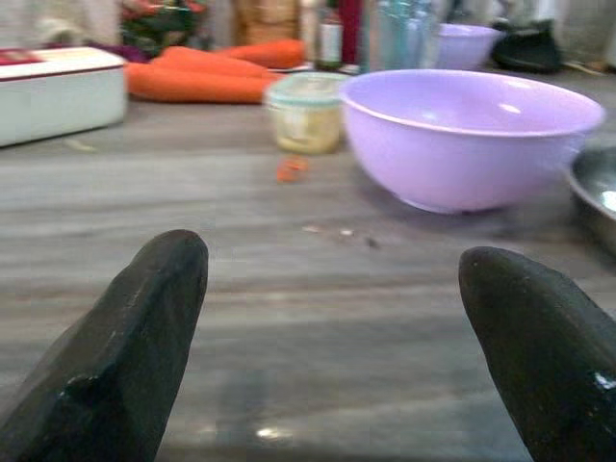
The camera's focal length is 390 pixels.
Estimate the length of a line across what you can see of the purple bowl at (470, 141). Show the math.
True size: about 12.0 cm
Opposite edges: (349, 141), (584, 141)
Size in pixels = 584 - 349 = 235 px
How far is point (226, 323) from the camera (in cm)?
16.6
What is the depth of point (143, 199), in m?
0.26
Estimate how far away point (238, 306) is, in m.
0.17
